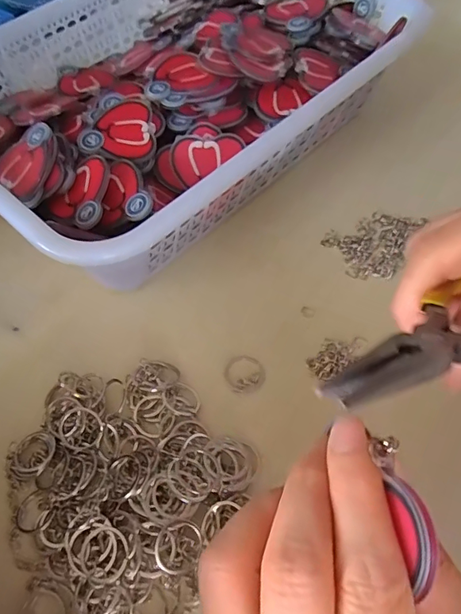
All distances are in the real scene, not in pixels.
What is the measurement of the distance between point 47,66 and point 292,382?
1.149ft

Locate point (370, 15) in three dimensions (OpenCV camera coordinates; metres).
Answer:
(0.114, -0.241, 0.397)

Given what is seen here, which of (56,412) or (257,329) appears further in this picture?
(257,329)

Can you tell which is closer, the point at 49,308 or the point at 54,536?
the point at 54,536

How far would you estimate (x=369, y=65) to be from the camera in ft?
1.074

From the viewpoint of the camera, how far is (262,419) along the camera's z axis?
0.910 feet

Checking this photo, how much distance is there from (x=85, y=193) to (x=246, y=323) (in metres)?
0.136

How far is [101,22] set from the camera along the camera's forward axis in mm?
419

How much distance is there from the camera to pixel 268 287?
0.332 meters

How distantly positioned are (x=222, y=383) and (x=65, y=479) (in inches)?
4.17

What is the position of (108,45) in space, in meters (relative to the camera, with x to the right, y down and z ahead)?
(-0.118, -0.252, 0.436)

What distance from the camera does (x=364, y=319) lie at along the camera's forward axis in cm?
31.6

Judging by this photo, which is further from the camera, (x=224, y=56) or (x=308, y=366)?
(x=224, y=56)

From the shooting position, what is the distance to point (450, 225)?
0.594 feet

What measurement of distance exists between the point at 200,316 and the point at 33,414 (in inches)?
4.91

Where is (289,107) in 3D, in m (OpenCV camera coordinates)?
(0.042, -0.145, 0.342)

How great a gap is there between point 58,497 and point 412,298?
199 millimetres

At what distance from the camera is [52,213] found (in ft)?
0.971

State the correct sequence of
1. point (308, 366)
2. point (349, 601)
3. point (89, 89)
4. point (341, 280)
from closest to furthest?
point (349, 601)
point (308, 366)
point (341, 280)
point (89, 89)

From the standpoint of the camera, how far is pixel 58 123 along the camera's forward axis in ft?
1.123

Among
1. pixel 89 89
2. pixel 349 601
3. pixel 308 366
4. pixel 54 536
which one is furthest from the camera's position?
pixel 89 89

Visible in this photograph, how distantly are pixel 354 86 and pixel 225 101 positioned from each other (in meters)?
0.088

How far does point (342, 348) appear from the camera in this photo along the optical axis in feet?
0.981
